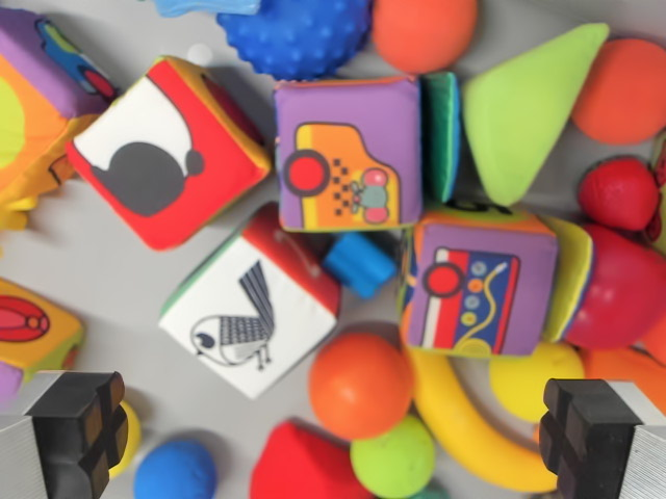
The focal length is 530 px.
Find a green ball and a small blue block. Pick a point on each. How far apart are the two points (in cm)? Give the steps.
Green ball: at (393, 457), depth ≈ 36.7 cm
Small blue block: at (359, 263), depth ≈ 34.7 cm
Offset across the image ≈ 13.7 cm
Depth offset = 36.7 − 34.7 = 2.0 cm
Distance = √(offset across the image² + depth offset²) = √(13.7² + 2.0²) = 13.8 cm
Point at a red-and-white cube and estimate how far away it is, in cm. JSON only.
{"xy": [167, 151], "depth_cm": 27.9}
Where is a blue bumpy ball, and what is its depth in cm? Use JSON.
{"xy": [297, 33], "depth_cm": 26.4}
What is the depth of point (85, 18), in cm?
33.5
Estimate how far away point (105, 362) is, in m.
0.41
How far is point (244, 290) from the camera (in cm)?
30.5
